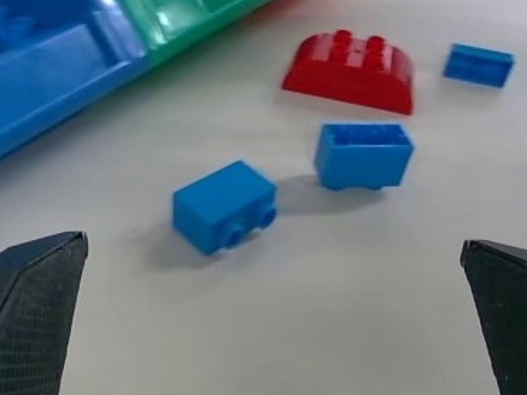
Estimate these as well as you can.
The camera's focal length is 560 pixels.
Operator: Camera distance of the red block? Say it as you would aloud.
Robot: Two hundred fifty-one millimetres
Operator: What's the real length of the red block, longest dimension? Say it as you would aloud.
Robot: Fifty-five millimetres
